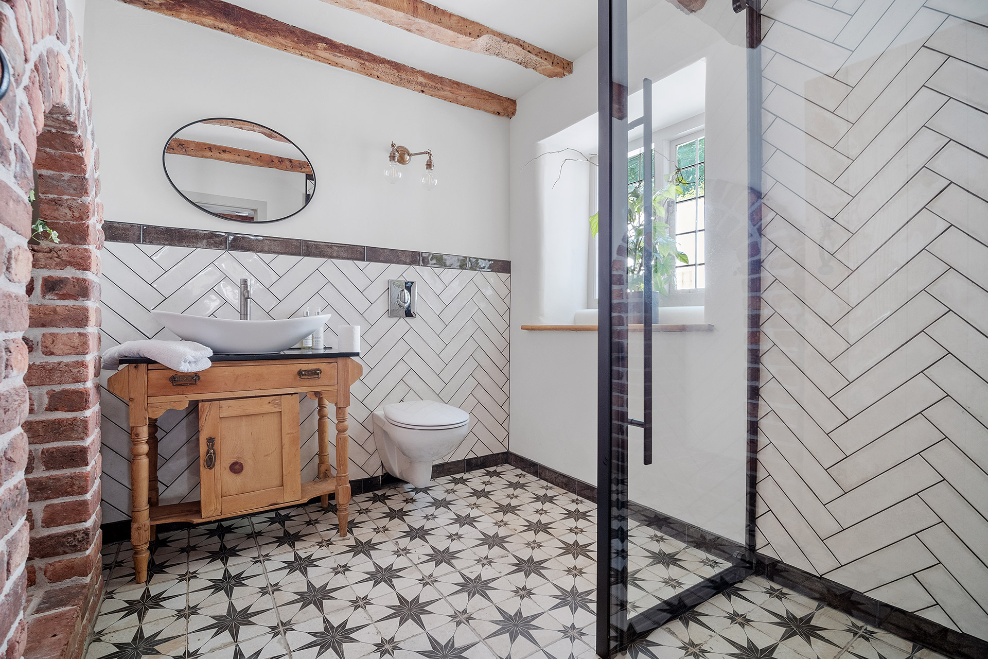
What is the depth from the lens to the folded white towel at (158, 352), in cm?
169.6
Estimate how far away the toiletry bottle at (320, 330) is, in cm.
236.3
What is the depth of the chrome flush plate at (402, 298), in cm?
281.4
